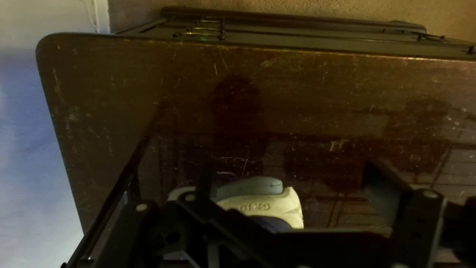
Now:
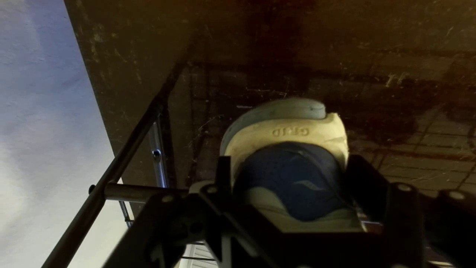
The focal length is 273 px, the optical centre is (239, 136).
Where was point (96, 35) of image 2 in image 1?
[72, 115]
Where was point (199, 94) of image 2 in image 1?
[168, 163]
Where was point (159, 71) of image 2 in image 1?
[131, 144]
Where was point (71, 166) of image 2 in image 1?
[28, 235]
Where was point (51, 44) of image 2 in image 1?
[17, 111]
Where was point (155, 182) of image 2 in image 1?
hidden
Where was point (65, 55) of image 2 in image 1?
[31, 120]
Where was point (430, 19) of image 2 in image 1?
[356, 99]
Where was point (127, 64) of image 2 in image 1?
[100, 139]
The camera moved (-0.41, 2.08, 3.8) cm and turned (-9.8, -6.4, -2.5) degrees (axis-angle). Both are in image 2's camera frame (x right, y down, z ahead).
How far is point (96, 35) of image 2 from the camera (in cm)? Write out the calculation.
Match in image 1: (72, 115)
Lens distortion: small
Corrected for the turn = (72, 115) rotated by (9.8, 6.4, 2.5) degrees = (109, 63)
Parallax in y = 63 - 35 = 28 px
Pixels from centre = 63 - 136 = -73 px
Depth = (focal length · move down - pixels from centre · move ahead) / parallax = (273 · 2.08 - (-73) · 3.8) / 28 = (567.84 - (-277.4)) / 28 = 845.24 / 28 = 30.2 cm
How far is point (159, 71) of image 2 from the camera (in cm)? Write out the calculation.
Match in image 1: (131, 144)
Lens distortion: small
Corrected for the turn = (131, 144) rotated by (9.8, 6.4, 2.5) degrees = (165, 94)
Parallax in y = 94 - 71 = 23 px
Pixels from centre = 94 - 136 = -42 px
Depth = (focal length · move down - pixels from centre · move ahead) / parallax = (273 · 2.08 - (-42) · 3.8) / 23 = (567.84 - (-159.6)) / 23 = 727.44 / 23 = 31.6 cm
